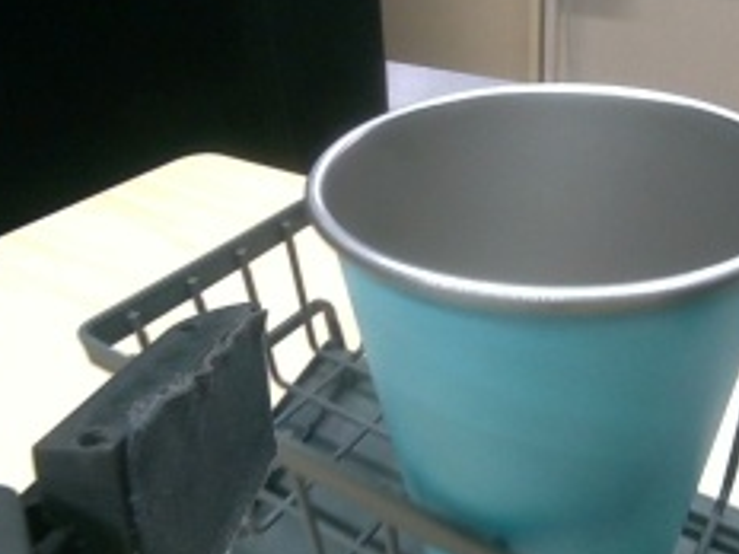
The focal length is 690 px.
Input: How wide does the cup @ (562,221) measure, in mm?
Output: 76 mm
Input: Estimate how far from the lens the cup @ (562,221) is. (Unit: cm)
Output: 17.0 cm
